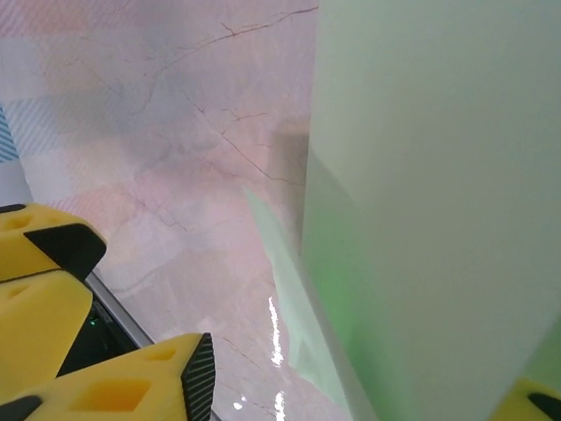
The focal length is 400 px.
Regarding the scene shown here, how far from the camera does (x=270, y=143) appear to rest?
140 mm

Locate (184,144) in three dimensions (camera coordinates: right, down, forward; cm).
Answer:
(-4.5, -3.1, 18.6)

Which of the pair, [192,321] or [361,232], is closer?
[361,232]

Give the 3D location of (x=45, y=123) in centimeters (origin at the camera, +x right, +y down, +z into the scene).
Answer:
(-22.9, -8.4, 38.2)

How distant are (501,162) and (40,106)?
40.8cm

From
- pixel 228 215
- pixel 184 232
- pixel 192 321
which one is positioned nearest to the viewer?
pixel 228 215

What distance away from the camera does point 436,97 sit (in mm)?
90

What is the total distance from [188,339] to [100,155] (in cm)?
24.1

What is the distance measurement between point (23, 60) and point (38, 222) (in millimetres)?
300

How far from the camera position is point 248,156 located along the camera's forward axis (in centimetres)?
15.2

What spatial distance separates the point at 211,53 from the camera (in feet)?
0.483

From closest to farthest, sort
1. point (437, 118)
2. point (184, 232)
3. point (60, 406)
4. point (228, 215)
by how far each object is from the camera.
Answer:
point (60, 406), point (437, 118), point (228, 215), point (184, 232)

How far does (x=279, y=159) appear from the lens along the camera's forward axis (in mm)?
140

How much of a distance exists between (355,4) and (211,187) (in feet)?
0.348

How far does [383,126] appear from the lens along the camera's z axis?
103 mm

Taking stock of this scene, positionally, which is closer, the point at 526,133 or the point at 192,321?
the point at 526,133

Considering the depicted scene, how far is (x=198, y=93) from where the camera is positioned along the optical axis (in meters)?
0.163

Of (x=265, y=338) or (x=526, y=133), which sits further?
(x=265, y=338)

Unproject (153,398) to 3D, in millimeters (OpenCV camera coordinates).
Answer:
(-20, 29, 63)

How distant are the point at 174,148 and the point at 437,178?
13.6 centimetres

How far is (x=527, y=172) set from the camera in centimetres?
8.1

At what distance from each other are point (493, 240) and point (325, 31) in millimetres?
68

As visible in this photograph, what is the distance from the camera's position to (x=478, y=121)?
0.278 feet
